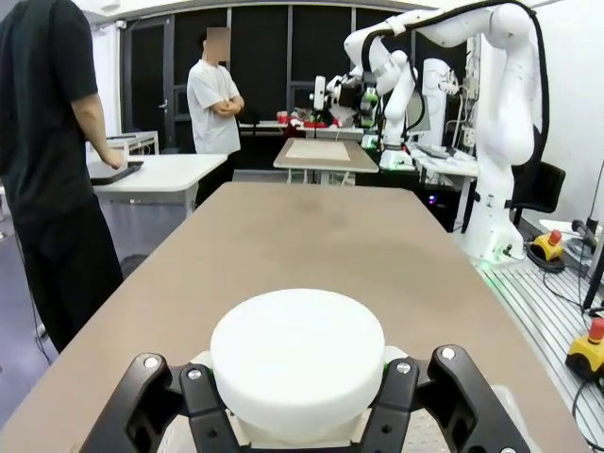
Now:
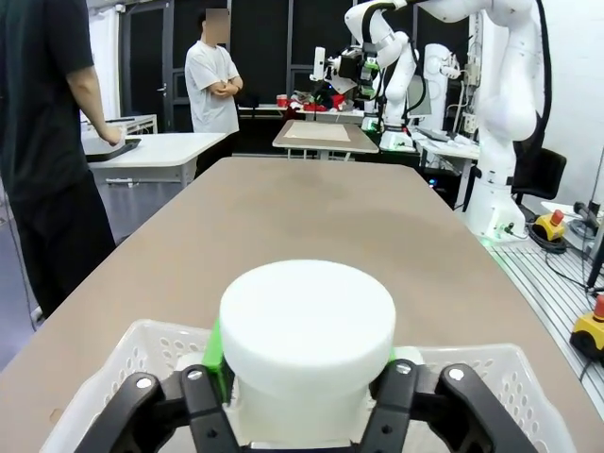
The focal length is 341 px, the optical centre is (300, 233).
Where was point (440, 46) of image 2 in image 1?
[438, 61]
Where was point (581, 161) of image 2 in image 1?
[580, 175]
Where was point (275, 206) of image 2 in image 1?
[277, 236]
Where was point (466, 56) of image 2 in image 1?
[464, 70]
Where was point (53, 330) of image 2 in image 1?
[67, 365]
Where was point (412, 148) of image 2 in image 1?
[412, 167]
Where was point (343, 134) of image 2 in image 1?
[344, 153]
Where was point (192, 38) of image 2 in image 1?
[191, 53]
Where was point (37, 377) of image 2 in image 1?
[55, 410]
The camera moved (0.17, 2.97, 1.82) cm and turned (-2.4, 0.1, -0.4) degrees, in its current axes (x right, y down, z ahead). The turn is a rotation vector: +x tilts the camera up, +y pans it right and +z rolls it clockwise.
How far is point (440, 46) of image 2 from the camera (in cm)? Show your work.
Match in image 1: (438, 61)
Lens distortion: too large to triangulate
Depth by eye ≈ 326.2 cm
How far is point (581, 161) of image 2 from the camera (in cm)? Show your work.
Match in image 1: (580, 175)
Lens distortion: too large to triangulate
Depth by eye ≈ 221.6 cm
